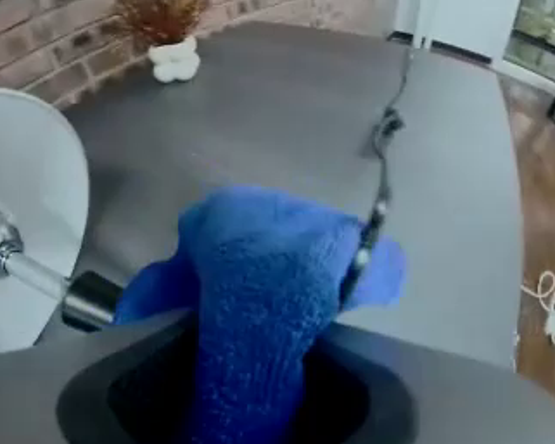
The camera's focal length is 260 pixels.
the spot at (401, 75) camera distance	48 cm.
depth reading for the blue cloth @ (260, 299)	9 cm.
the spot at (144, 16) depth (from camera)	34 cm.
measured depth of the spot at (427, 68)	51 cm.
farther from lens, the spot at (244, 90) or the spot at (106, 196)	The spot at (244, 90).
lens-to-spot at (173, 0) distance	32 cm.
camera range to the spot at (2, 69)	28 cm.
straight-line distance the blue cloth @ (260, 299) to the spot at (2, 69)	63 cm.
